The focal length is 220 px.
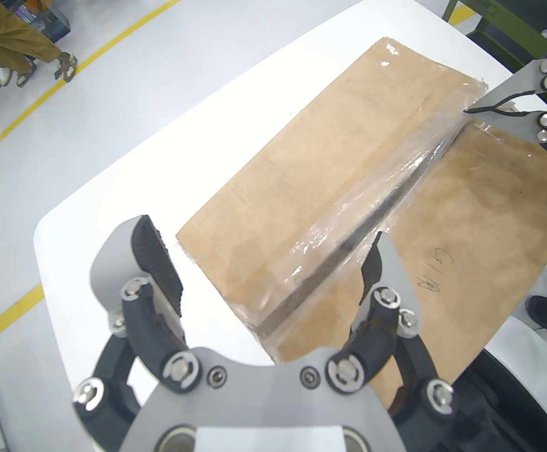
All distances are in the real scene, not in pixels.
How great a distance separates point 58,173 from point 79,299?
4.687ft

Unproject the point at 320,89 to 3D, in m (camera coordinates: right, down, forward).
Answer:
(0.089, -0.258, 0.407)

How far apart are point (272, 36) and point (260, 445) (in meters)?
1.72

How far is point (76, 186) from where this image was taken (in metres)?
1.24

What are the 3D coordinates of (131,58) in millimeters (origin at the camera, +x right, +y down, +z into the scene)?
(-1008, -1183, 1421)

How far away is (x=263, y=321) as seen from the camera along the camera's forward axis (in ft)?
0.58

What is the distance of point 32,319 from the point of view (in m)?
1.08

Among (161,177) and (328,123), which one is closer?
(328,123)

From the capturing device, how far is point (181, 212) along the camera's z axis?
0.40m

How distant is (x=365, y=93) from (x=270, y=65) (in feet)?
1.03

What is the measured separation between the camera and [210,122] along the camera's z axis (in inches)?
16.94

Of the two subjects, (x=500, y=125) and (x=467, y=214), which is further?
(x=467, y=214)

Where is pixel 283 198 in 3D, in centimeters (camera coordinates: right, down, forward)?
(0.9, -2.6, 20.2)

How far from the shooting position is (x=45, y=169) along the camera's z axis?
4.300ft

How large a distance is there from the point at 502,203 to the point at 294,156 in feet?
0.60

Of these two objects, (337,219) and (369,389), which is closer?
(369,389)

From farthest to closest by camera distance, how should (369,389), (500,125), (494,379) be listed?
(494,379), (500,125), (369,389)

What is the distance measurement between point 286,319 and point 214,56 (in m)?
1.65

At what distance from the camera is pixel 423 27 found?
0.41 meters

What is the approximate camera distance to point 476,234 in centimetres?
17.4

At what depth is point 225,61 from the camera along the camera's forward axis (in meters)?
1.29

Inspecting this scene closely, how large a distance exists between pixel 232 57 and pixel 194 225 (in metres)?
1.50

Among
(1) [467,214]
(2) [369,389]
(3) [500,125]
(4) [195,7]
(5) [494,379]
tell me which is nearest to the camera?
(2) [369,389]
